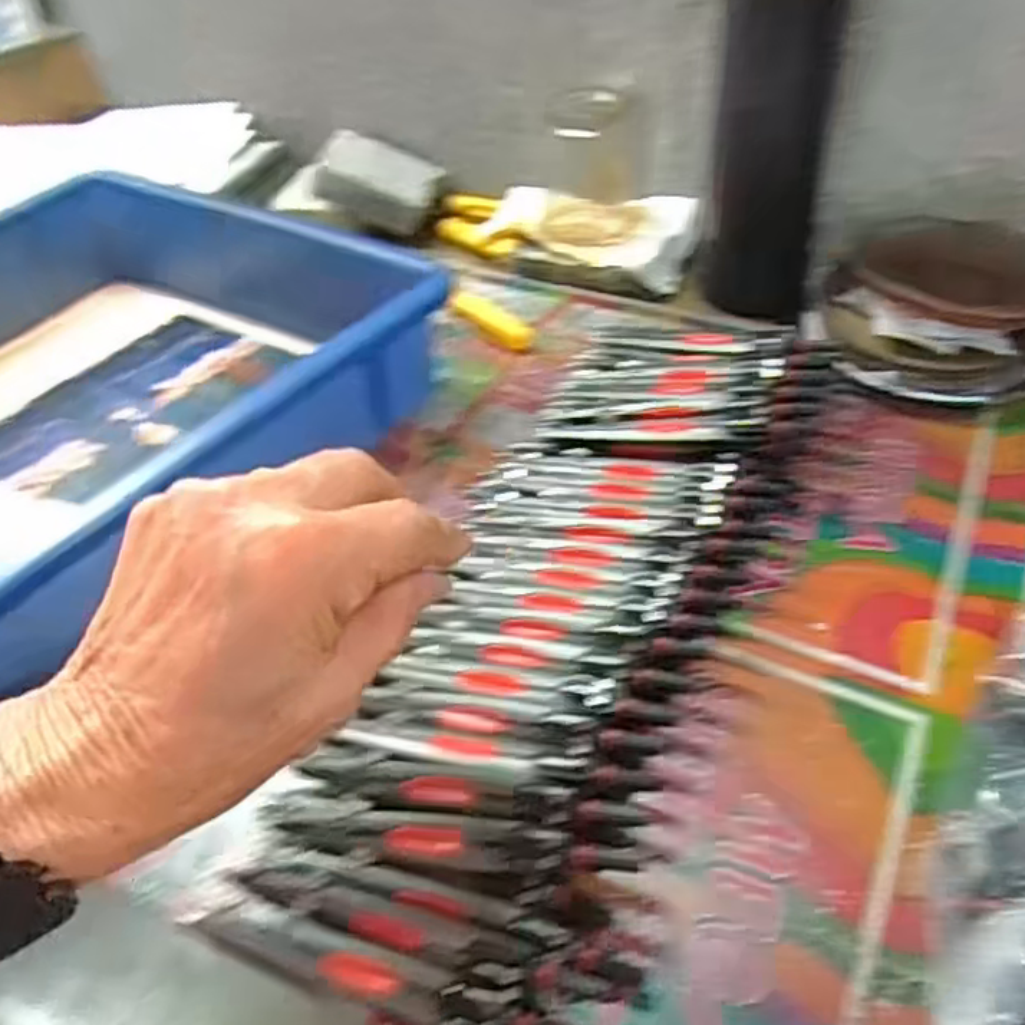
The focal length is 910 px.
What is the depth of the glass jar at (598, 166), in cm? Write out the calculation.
Opposite edges: (592, 85), (592, 247)
True span ≈ 10.4 cm
Span in the image = 247 - 85 = 162 px
Depth = focal length × true span / span in the image = 910 × 10.4 / 162 = 58.4 cm
